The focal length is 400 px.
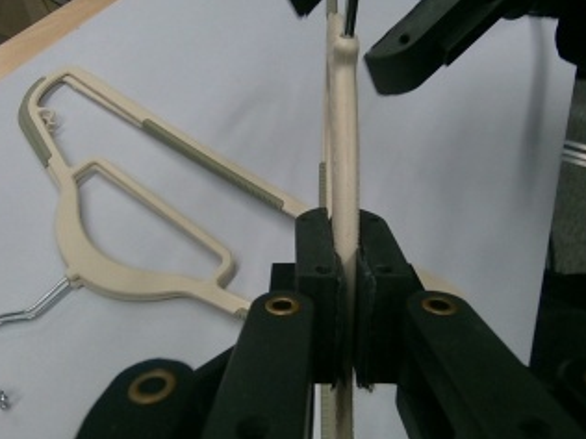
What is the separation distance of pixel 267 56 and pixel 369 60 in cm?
29.8

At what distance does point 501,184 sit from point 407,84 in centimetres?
19.7

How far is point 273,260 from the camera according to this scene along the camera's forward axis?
259 mm

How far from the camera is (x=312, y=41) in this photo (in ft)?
1.32

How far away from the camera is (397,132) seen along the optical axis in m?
0.32

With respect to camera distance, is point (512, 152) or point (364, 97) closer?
point (512, 152)

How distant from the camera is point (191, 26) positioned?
432 mm

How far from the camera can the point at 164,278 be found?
9.83 inches

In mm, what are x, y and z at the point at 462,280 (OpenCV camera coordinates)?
(103, 37, 244)

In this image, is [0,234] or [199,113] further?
[199,113]

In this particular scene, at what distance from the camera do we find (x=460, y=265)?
25.0cm

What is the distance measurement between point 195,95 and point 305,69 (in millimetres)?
104

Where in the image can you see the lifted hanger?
(343, 136)

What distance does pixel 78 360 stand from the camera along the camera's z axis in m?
0.23

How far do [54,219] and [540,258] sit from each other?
323 mm

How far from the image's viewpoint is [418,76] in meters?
0.12

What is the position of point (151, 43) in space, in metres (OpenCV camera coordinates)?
(-0.147, -0.183, 0.416)

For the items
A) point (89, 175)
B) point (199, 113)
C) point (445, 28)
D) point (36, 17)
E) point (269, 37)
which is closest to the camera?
point (445, 28)
